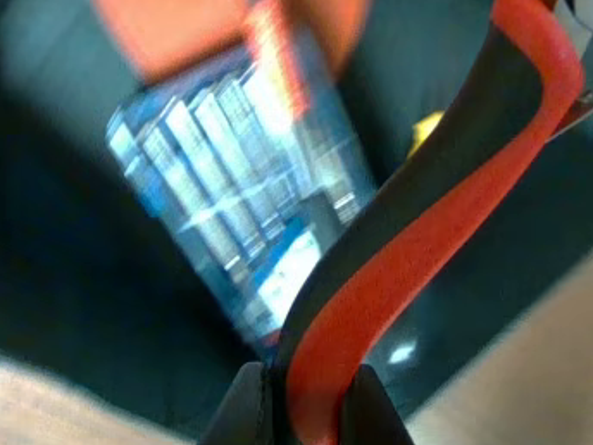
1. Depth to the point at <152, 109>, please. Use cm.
The point at <152, 109> sits about 18.8 cm away.
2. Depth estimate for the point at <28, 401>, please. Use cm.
Roughly 27.0 cm.
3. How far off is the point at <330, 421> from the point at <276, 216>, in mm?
Roughly 137 mm in a straight line.
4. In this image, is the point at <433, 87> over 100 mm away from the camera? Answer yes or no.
Yes
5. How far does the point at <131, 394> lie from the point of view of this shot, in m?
Maybe 0.192 m.
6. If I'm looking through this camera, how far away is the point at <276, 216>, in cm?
I'd say 21.8 cm.
